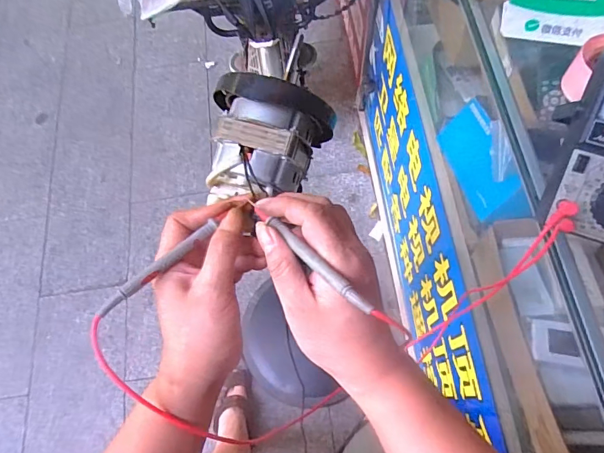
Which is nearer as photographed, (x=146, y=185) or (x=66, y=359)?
(x=66, y=359)

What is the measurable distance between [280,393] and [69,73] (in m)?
1.68

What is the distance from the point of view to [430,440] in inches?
11.38

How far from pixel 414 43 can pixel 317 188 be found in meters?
0.78

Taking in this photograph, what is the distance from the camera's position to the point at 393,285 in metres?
1.44

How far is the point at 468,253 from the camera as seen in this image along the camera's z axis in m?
0.71

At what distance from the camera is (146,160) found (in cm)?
163.6

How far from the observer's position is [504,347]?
1.903ft

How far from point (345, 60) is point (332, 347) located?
1781 millimetres

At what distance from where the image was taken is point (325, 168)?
5.423 ft

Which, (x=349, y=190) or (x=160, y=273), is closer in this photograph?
(x=160, y=273)

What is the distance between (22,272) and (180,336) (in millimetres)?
1458

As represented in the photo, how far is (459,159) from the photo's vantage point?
2.286 feet

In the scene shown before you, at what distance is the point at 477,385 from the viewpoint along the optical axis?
705 mm

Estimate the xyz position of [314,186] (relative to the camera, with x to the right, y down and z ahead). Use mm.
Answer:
(49, -151, 1616)

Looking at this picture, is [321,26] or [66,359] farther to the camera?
[321,26]

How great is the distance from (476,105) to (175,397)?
0.62m

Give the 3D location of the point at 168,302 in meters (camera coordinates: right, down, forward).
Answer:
(-0.099, 0.056, 0.318)

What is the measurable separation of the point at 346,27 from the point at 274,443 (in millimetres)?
1609

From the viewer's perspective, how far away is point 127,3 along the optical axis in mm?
1120

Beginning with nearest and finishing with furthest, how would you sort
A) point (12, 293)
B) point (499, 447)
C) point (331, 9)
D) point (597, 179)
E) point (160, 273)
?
point (160, 273)
point (597, 179)
point (499, 447)
point (331, 9)
point (12, 293)

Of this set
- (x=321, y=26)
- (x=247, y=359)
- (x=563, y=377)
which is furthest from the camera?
(x=321, y=26)

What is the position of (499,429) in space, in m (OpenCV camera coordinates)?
(0.292, 0.301, 0.634)
